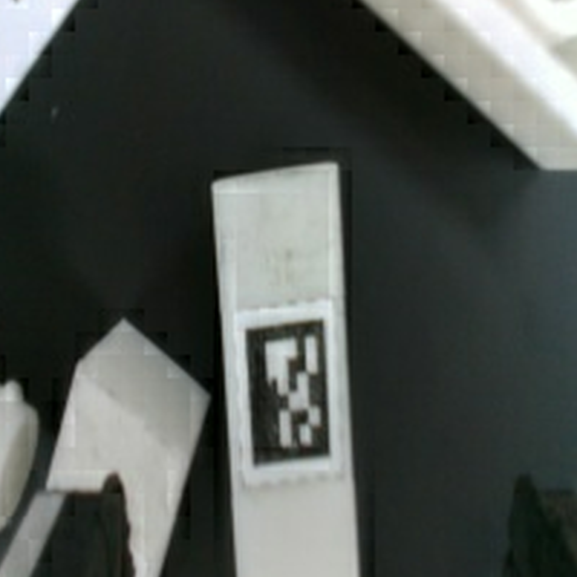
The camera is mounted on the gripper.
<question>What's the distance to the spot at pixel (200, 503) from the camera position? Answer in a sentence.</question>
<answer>It's roughly 14.7 cm from the lens.</answer>
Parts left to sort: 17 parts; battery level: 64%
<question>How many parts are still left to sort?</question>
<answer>There are 17 parts left to sort.</answer>
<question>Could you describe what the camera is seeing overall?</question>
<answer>Several pale, white-looking parts lie on a dark surface. A long bar near the middle carries a square black-and-white printed marker, with other white pieces at the left and in the upper corners. Dark shapes that look like gripper fingertips show at the lower left and lower right edges.</answer>
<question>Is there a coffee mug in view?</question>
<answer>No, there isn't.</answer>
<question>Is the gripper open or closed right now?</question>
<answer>It looks open.</answer>
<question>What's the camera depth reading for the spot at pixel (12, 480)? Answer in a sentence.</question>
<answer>The spot at pixel (12, 480) sits about 12.9 cm away.</answer>
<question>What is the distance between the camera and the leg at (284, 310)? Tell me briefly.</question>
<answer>Estimated at 11.2 cm.</answer>
